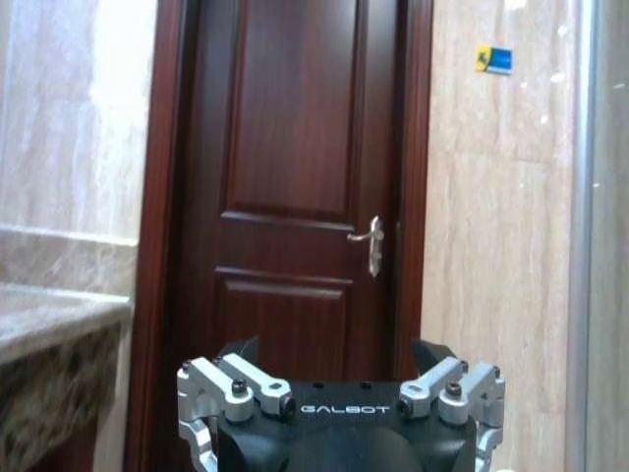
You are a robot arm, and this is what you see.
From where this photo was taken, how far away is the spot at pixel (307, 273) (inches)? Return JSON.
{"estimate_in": 41.1}
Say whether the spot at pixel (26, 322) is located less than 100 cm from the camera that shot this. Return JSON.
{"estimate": true}
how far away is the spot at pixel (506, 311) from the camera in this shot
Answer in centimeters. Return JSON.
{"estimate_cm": 100.1}
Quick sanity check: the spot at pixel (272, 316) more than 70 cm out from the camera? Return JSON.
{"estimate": true}
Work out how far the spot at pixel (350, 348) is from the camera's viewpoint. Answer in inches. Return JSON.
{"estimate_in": 41.3}
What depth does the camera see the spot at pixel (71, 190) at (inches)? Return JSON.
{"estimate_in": 34.7}
